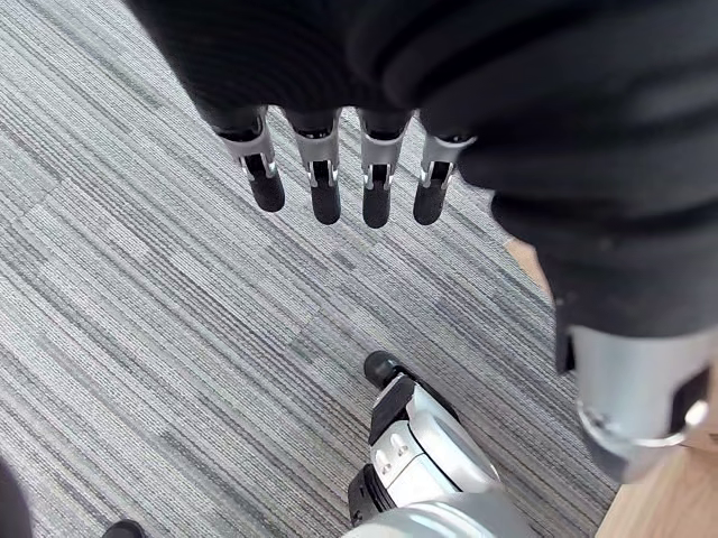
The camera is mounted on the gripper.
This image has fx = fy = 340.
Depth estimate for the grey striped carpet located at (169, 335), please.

Approx. 536 millimeters

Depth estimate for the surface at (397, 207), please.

Approx. 627 millimeters

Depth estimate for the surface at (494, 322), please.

Approx. 602 millimeters

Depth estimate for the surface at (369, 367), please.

Approx. 552 millimeters

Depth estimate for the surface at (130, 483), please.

Approx. 489 millimeters

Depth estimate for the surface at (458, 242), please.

Approx. 626 millimeters

